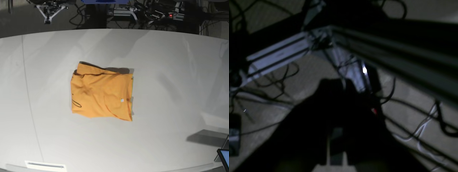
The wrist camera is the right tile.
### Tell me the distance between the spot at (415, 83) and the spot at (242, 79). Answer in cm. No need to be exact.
It comes to 39 cm.

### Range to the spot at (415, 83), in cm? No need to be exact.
That's 24 cm.

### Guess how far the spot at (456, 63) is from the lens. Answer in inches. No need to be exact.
I'd say 7 in.

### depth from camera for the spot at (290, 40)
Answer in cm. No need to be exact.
49 cm or so.

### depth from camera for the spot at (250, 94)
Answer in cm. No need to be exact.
Roughly 57 cm from the viewpoint.

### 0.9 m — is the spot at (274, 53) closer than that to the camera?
Yep

